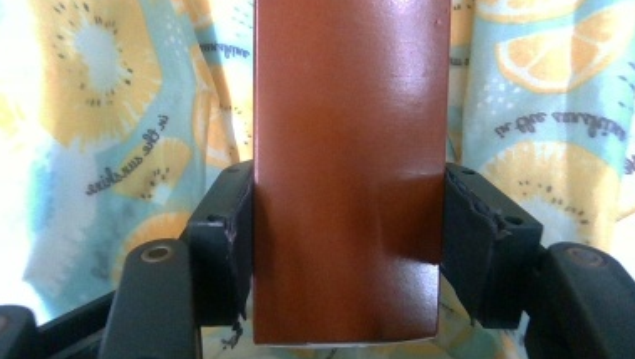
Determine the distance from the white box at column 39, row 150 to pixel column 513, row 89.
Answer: This photo doesn't show any white box.
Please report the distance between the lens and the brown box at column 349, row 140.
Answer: It's about 8.2 centimeters away.
